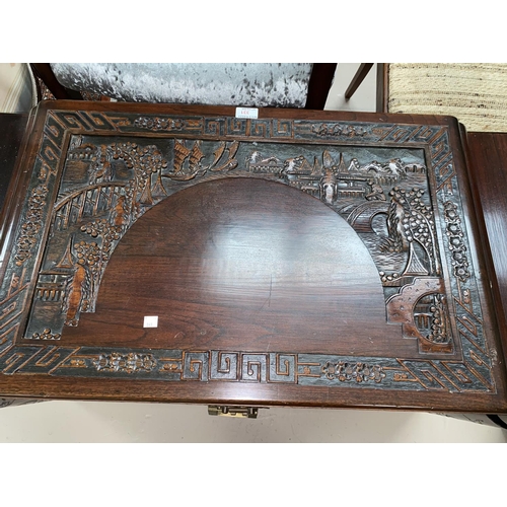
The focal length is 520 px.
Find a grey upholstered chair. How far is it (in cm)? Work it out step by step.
Location: (196, 81)
Opposite edges: (38, 75), (330, 84)
Apparent span = sqrt((330 - 38)**2 + (84 - 75)**2) = 292 px
True span ~ 67.5 cm
Depth = focal length * true span / apparent span = 520 * 67.5 / 292 = 120.2 cm
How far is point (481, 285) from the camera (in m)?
0.929
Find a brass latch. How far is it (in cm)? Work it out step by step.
Location: (232, 411)
Opposite edges: (208, 410), (258, 412)
Apparent span = sqrt((258 - 208)**2 + (412 - 410)**2) = 50 px
True span ~ 9.6 cm
Depth = focal length * true span / apparent span = 520 * 9.6 / 50 = 99.8 cm
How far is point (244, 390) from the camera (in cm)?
87.3
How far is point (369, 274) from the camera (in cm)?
94.1
